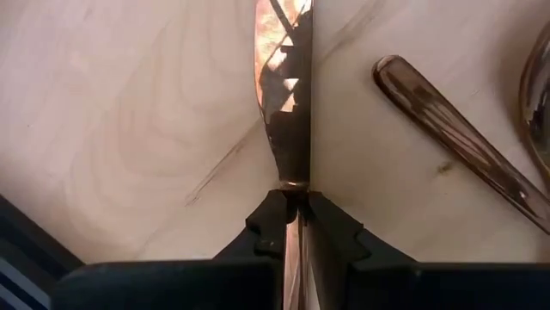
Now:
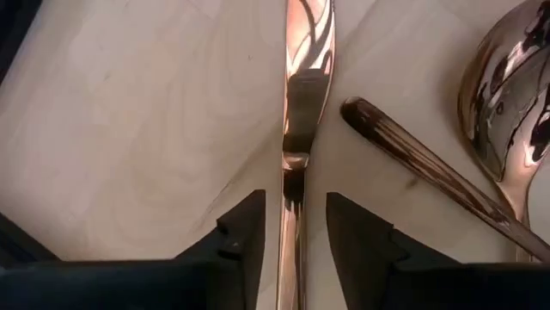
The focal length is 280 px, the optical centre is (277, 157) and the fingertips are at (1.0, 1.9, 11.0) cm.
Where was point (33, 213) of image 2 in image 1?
[3, 170]
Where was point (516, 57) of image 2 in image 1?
out of view
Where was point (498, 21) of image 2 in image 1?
out of view
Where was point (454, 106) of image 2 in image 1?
[513, 78]
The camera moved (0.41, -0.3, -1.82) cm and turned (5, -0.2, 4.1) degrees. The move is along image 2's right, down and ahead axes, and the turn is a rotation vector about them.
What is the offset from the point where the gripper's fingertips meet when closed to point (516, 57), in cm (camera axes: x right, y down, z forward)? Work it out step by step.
Match in image 1: out of view, so can't triangulate
Depth by eye ≈ 9.1 cm
Right of the camera ≈ 7.9 cm
Down from the camera ≈ -3.3 cm
Offset = (right, down, depth) − fingertips = (7.9, -3.3, 9.1) − (1.0, 1.9, 11.0) = (6.9, -5.2, -1.9) cm
If I closed now, would that point be between the fingertips? no
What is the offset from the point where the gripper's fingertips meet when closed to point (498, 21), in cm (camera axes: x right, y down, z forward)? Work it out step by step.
Match in image 1: out of view, so can't triangulate
Depth by eye ≈ 9.4 cm
Right of the camera = (x − centre x) × depth ÷ focal length = (498 − 277) × 9.4 ÷ 280 = 7.4 cm
Down from the camera = (y − centre y) × depth ÷ focal length = (21 − 157) × 9.4 ÷ 280 = -4.6 cm
Offset = (right, down, depth) − fingertips = (7.4, -4.6, 9.4) − (1.0, 1.9, 11.0) = (6.4, -6.5, -1.6) cm
If I closed now, would that point be between the fingertips? no
